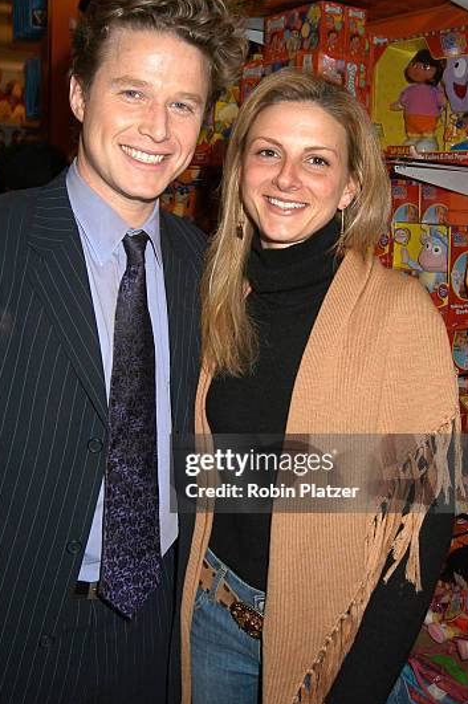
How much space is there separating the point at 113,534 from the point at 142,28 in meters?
0.95

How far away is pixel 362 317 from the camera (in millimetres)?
1510

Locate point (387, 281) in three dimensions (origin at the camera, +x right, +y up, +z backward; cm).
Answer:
(29, 13, -154)

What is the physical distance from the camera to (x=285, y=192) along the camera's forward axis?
1.61 m

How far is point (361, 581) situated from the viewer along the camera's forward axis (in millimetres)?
1498

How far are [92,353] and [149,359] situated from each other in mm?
133

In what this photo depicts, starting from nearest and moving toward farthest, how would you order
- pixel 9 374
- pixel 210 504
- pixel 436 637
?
pixel 9 374, pixel 210 504, pixel 436 637

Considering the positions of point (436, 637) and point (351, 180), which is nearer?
point (351, 180)

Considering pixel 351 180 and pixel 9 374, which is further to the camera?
pixel 351 180

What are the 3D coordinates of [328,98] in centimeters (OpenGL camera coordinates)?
(19, 51, -163)

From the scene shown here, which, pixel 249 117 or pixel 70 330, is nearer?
pixel 70 330

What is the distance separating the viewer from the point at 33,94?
501 centimetres

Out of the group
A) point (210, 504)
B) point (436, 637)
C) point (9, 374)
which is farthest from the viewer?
point (436, 637)

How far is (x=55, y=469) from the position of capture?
1435 millimetres

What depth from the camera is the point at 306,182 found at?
1.60 meters

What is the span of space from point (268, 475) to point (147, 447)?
25 cm

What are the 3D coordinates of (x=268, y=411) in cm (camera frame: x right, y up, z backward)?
(7, -12, -159)

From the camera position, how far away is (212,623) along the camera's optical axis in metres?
1.65

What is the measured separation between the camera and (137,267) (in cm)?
159

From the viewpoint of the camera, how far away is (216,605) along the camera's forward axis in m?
1.65

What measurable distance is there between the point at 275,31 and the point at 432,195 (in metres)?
0.71

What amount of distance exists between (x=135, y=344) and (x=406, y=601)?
67cm

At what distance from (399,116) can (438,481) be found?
1445 millimetres
